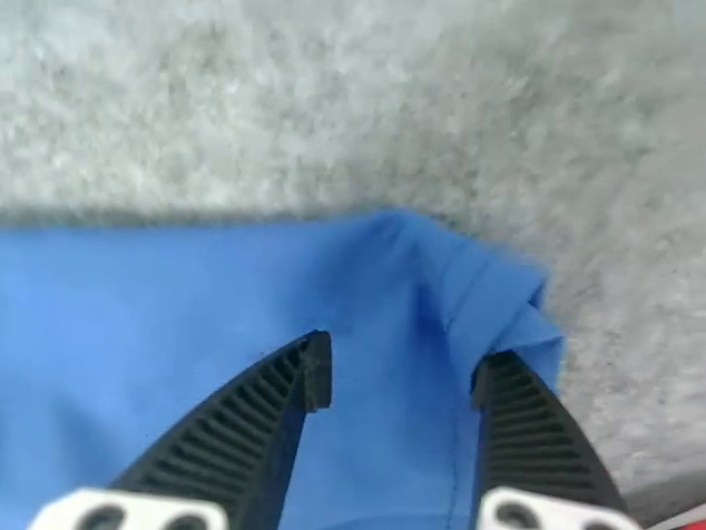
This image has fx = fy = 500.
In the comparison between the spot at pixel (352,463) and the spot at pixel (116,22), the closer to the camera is the spot at pixel (116,22).
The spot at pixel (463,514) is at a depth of 146mm.
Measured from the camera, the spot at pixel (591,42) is 117mm away.
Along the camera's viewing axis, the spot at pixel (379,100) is 120mm out.
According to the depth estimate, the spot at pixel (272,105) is 120mm from the camera.
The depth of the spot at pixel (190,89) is 119mm.
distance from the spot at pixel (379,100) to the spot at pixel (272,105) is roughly 26mm
